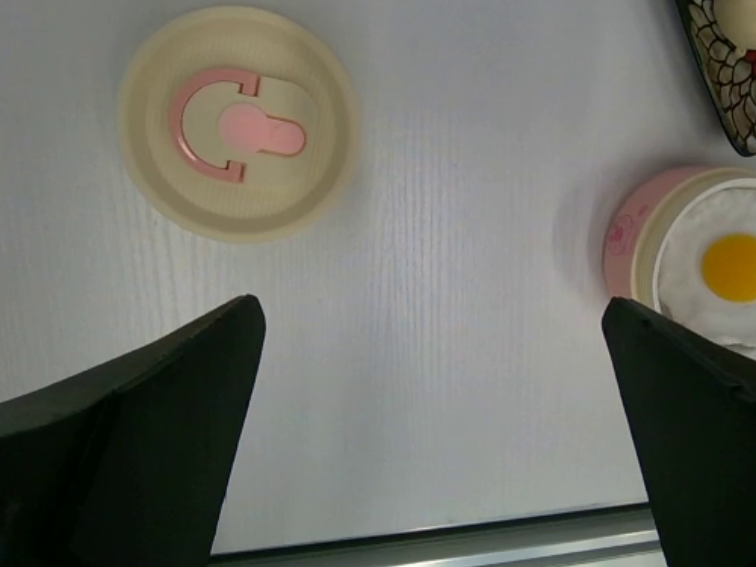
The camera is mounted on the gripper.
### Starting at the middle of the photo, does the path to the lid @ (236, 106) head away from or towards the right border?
away from

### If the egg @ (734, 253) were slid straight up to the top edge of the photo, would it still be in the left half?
no

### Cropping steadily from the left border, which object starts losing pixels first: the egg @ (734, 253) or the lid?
the lid

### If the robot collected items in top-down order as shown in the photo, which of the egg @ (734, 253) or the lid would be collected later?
the egg

